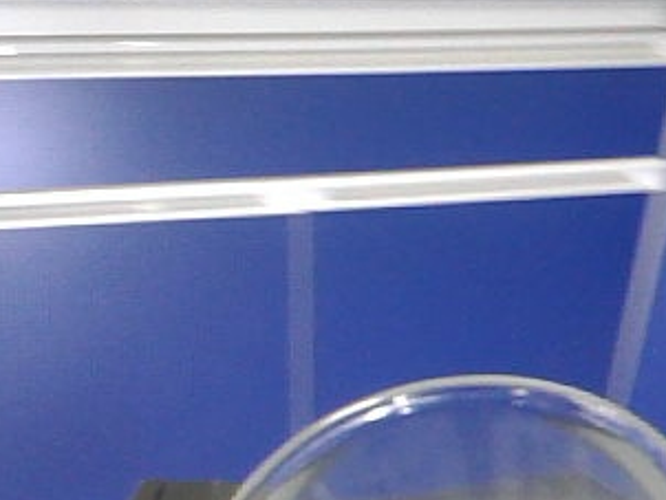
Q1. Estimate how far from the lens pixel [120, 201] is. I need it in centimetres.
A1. 103.5 cm from the camera.

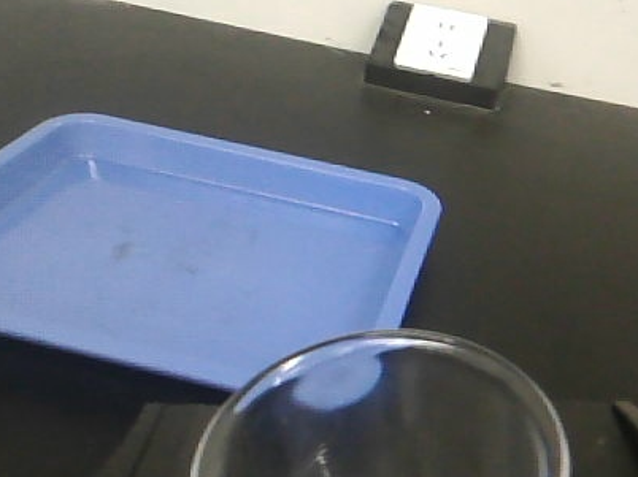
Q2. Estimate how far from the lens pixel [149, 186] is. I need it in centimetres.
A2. 64.5 cm from the camera.

